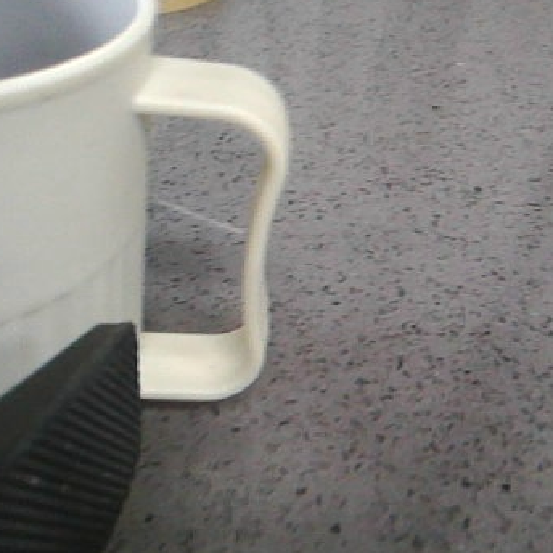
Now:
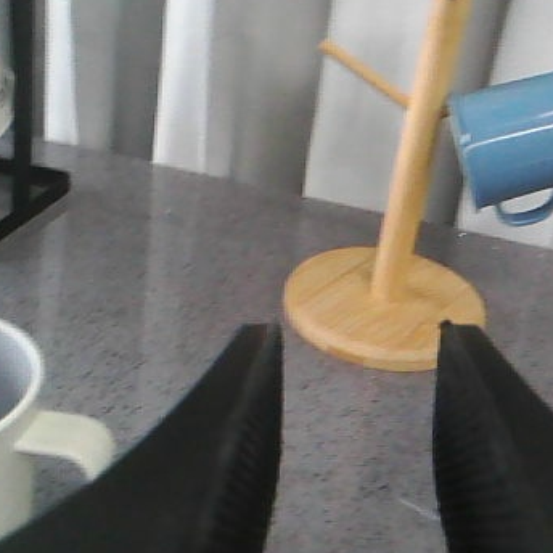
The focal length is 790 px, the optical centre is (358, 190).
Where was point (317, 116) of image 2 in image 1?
out of view
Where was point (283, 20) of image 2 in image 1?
out of view
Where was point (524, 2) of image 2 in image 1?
out of view
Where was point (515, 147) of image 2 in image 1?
out of view
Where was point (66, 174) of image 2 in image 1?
out of view
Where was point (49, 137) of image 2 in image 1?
out of view
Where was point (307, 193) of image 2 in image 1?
out of view
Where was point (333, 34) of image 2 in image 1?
out of view
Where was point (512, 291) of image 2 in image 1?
out of view
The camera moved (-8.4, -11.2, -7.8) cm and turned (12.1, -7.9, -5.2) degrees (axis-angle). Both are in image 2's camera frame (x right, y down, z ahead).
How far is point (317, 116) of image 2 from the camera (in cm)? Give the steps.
In image 1: out of view, so can't triangulate
Depth ~ 65.5 cm
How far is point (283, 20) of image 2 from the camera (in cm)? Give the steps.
In image 1: out of view, so can't triangulate
Depth ~ 64.7 cm
